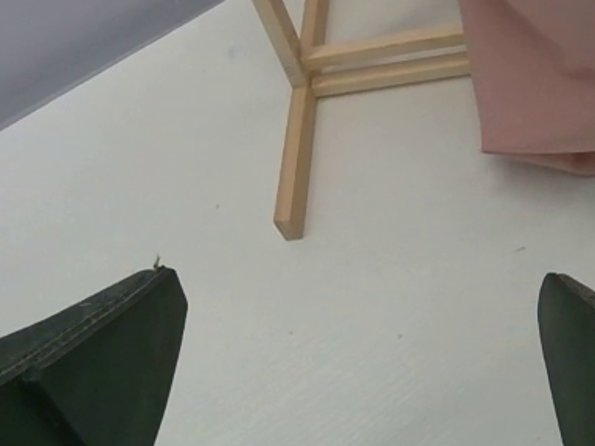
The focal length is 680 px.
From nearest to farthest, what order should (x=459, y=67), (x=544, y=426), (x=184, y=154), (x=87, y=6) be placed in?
1. (x=544, y=426)
2. (x=459, y=67)
3. (x=184, y=154)
4. (x=87, y=6)

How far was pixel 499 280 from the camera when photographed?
394 mm

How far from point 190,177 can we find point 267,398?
0.20 meters

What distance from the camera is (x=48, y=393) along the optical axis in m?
0.10

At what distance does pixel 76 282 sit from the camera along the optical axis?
50.3 cm

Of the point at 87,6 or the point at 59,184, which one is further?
the point at 87,6

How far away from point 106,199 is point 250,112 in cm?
13.0

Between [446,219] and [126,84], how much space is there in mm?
335

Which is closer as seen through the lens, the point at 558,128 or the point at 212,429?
the point at 558,128

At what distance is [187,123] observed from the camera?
1.849 ft

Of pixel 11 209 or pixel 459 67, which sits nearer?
pixel 459 67

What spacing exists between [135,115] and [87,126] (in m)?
0.05

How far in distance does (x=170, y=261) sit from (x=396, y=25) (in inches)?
10.37

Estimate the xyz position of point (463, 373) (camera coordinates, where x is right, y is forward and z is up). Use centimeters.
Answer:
(9.3, 37.0, -8.4)

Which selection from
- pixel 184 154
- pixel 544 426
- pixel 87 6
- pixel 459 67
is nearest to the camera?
pixel 544 426

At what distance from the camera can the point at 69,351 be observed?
10.2cm

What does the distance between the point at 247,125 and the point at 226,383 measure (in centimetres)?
21.2

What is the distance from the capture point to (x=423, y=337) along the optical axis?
39.0cm

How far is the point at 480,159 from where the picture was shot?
0.45 m

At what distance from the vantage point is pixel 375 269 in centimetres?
42.6

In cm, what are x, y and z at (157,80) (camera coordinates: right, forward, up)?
(-12.1, 61.0, 12.6)

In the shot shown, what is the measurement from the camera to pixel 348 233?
1.471 feet

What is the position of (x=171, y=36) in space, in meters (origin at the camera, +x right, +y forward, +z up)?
(-0.115, 0.639, 0.173)
